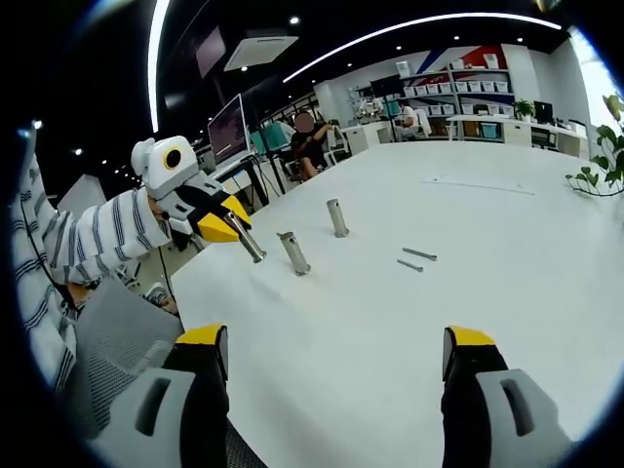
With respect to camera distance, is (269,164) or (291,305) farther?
(269,164)

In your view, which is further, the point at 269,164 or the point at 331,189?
the point at 269,164

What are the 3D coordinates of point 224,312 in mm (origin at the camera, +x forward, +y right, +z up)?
(277, -155, -114)

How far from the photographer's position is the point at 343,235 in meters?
0.36

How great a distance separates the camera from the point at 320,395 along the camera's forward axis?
0.14 meters

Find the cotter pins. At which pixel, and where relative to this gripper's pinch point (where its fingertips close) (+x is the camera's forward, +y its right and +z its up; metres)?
(410, 265), offset (0.121, 0.105, 0.027)

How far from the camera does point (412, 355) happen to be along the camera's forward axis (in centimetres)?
15.2

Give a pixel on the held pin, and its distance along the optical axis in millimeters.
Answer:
[246,240], 203 millimeters

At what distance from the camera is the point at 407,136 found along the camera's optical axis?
367.0cm

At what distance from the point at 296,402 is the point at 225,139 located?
2.927 ft

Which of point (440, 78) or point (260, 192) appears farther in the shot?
point (440, 78)

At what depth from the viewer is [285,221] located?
1.641 feet

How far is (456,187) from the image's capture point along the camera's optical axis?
38.5cm

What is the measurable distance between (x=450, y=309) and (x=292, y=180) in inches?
97.85

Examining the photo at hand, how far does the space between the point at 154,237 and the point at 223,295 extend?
0.15m

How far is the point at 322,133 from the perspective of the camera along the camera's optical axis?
2393mm

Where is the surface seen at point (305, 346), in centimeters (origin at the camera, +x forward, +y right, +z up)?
(19.6, -2.1, -11.4)

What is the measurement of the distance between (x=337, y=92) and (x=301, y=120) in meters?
4.09

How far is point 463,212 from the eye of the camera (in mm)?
305
